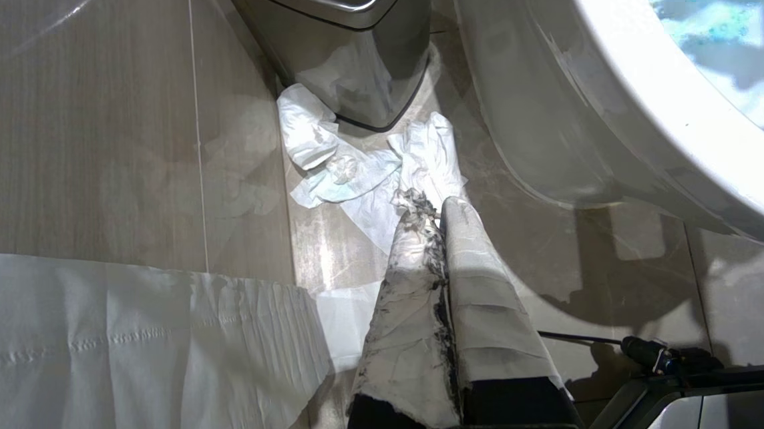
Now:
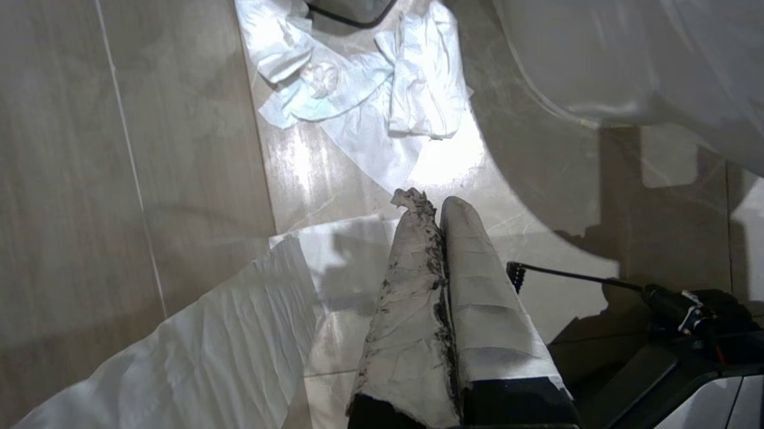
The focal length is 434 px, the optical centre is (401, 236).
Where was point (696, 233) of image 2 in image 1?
[670, 300]
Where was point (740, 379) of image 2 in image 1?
[701, 398]
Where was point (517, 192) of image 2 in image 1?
[508, 262]
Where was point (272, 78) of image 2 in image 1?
[304, 166]
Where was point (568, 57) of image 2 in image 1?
[539, 149]
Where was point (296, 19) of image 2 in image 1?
[326, 123]
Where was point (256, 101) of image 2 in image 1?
[288, 186]
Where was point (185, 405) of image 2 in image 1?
[248, 335]
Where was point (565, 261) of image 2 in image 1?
[554, 324]
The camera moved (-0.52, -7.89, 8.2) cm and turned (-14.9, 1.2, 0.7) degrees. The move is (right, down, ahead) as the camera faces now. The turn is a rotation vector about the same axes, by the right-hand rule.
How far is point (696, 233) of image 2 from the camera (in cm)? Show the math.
In image 1: (670, 300)
Lens distortion: small
With the camera's turn undone = (670, 300) rotated by (14.9, -1.2, -0.7) degrees = (657, 183)
Disparity in y = 183 - 233 = -50 px
Pixels from centre = 183 - 236 = -53 px
Depth = (focal length × move down - pixels from centre × move ahead) / disparity = (434 × (-7.89) - (-53) × 8.2) / (-50) = (-3424.26 - (-434.6)) / (-50) = -2989.66 / (-50) = 59.8 cm
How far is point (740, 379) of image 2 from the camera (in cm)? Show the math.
In image 1: (701, 398)
Lens distortion: small
With the camera's turn undone = (701, 398) rotated by (14.9, -1.2, -0.7) degrees = (672, 274)
Disparity in y = 274 - 379 = -105 px
Pixels from centre = 274 - 236 = 38 px
Depth = (focal length × move down - pixels from centre × move ahead) / disparity = (434 × (-7.89) - 38 × 8.2) / (-105) = (-3424.26 - 311.6) / (-105) = -3735.86 / (-105) = 35.6 cm
